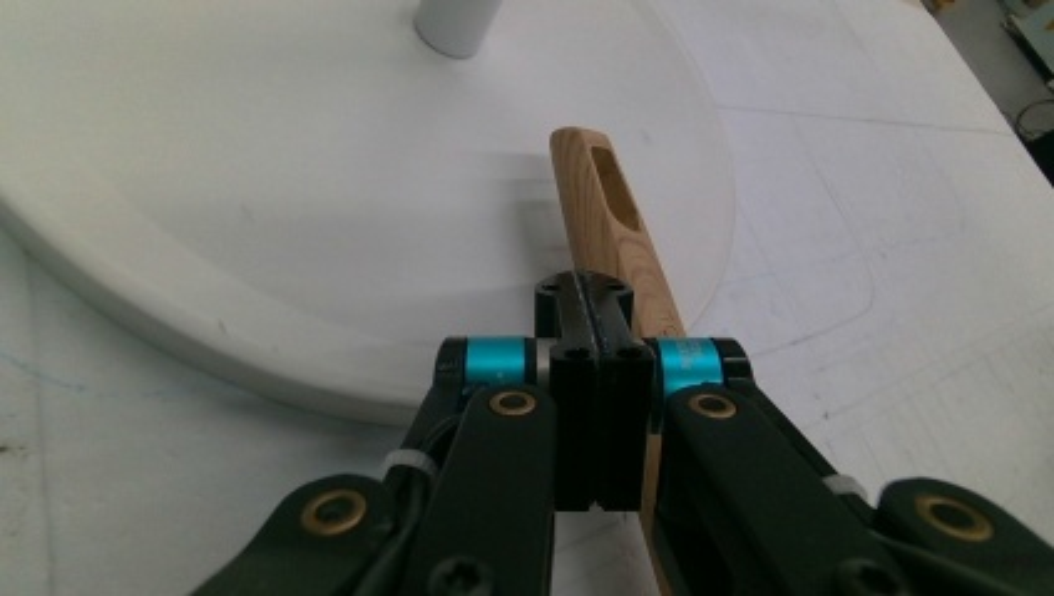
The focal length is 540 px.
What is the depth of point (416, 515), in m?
0.053
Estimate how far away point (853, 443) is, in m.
0.175
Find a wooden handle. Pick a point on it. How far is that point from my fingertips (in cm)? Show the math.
Where the fingertips would meet: at (573, 333), depth ≈ 11.4 cm
Wooden handle: at (612, 249), depth ≈ 10.2 cm
Forward = object depth - fingertip depth = 10.2 - 11.4 = -1.2 cm
Right of the fingertips ≈ 0.7 cm
Down from the fingertips ≈ -1.7 cm
Total distance = sqrt(forward^2 + right^2 + down^2) = sqrt((-1.2)^2 + 0.7^2 + (-1.7)^2) = 2.2 cm
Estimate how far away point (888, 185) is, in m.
0.273
